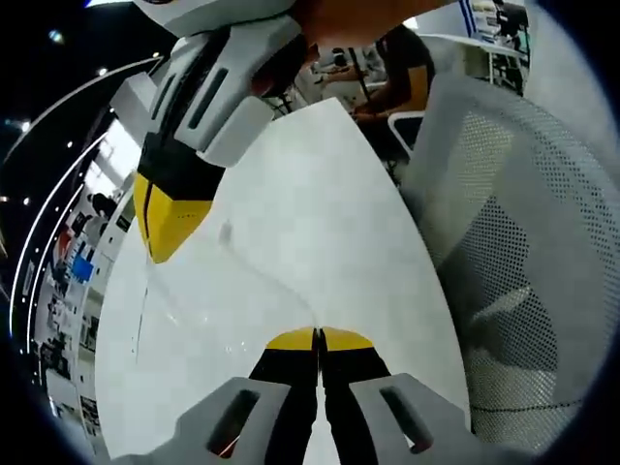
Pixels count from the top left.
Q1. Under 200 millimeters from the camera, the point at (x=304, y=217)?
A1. no

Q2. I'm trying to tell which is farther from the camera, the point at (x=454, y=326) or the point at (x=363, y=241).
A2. Of the point at (x=454, y=326) and the point at (x=363, y=241), the camera is farther from the point at (x=363, y=241).

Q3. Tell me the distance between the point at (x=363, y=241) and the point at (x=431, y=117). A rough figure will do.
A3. From the point at (x=363, y=241) to the point at (x=431, y=117) it is 167 millimeters.

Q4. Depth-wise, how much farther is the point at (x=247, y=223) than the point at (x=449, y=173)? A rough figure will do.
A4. From the viewpoint, the point at (x=247, y=223) is farther than the point at (x=449, y=173) by approximately 172 millimeters.

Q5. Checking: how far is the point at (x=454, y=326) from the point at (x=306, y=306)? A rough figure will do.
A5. Measured point to point, the point at (x=454, y=326) and the point at (x=306, y=306) are 165 millimeters apart.

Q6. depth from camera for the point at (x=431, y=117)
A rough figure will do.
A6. In camera coordinates, the point at (x=431, y=117) has a depth of 171 millimeters.

